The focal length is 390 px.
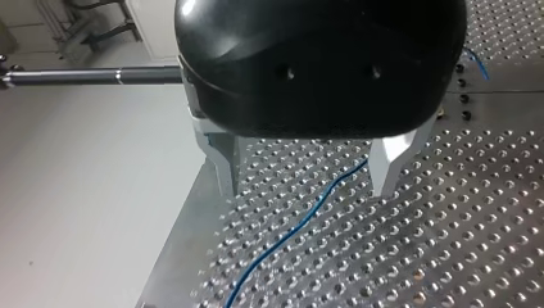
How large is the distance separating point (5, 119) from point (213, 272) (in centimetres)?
213.5

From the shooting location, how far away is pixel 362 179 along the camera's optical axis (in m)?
0.392

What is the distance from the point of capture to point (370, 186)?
0.383 meters

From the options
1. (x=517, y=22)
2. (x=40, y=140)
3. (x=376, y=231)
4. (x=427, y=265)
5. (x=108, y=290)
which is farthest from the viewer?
(x=40, y=140)

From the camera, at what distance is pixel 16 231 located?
4.739ft

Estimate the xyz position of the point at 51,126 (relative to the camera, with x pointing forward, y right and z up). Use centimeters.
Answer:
(187.3, -106.7, 17.3)

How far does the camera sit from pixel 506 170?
373 millimetres

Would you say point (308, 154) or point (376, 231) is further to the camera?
point (308, 154)

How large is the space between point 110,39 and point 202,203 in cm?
227.5

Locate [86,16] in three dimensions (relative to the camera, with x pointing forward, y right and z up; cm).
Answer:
(217.2, -104.6, 81.3)

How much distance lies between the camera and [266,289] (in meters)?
0.327

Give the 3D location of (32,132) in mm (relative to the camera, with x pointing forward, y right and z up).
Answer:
(1869, -1157, 142)

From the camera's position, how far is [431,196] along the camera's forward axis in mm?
362

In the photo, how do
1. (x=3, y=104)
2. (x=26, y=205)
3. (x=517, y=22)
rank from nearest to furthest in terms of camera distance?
(x=517, y=22)
(x=26, y=205)
(x=3, y=104)

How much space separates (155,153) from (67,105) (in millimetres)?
705

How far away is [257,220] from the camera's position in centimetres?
38.0

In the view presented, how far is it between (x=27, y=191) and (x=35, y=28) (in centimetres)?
134.1

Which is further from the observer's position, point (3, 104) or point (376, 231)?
point (3, 104)

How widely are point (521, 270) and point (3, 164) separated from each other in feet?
6.594

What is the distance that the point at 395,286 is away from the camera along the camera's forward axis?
1.012 ft

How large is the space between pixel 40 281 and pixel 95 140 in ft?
2.203

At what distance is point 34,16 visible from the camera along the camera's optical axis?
2.351m

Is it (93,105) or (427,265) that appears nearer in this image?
(427,265)
